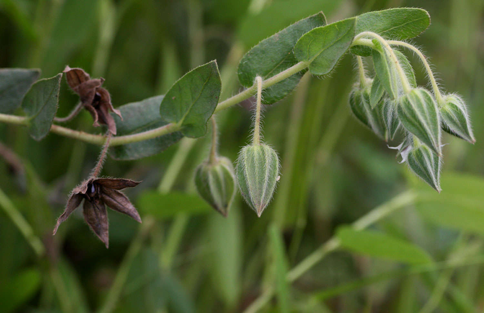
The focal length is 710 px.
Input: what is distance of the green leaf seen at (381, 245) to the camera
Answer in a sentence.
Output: The camera sees the green leaf seen at (381, 245) at a depth of 20.3 cm.
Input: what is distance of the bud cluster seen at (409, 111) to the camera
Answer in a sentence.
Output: The camera sees the bud cluster seen at (409, 111) at a depth of 13.1 cm.
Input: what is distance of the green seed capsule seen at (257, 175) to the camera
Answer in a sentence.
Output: The camera sees the green seed capsule seen at (257, 175) at a depth of 14.0 cm.
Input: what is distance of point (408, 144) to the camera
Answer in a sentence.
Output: The camera sees point (408, 144) at a depth of 14.4 cm.
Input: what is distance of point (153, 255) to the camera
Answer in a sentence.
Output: The camera sees point (153, 255) at a depth of 23.4 cm.
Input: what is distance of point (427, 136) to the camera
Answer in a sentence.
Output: The camera sees point (427, 136) at a depth of 13.1 cm.
